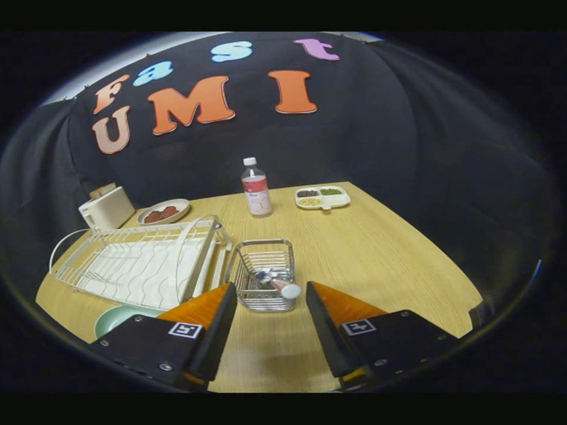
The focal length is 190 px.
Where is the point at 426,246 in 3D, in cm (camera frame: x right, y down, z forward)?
(31.2, 7.8, 33.0)

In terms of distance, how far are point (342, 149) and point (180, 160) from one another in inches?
23.83

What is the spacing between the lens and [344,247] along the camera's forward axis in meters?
0.38

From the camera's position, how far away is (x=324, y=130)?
0.62 meters

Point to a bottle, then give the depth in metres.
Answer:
(256, 188), 0.455 metres

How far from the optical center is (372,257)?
13.23 inches

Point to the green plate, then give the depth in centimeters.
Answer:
[116,319], 17.7 centimeters

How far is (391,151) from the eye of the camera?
656 millimetres

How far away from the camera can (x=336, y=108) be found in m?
0.58

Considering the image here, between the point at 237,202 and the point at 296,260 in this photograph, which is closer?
the point at 296,260

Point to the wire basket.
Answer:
[263, 273]

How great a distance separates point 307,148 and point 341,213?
31.3 cm

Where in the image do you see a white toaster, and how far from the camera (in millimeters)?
(107,208), 461 millimeters

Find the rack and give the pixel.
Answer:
(140, 260)

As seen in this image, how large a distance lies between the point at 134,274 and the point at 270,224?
0.36m

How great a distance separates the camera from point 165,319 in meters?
0.07

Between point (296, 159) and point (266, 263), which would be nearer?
point (266, 263)

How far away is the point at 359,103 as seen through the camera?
0.56 meters

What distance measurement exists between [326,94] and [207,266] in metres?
0.70

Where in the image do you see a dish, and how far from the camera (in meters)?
[164, 211], 0.568 meters

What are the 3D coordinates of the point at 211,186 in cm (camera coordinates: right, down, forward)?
(-27.3, -11.8, 70.1)

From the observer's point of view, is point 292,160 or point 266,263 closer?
point 266,263

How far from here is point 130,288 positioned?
0.27 m
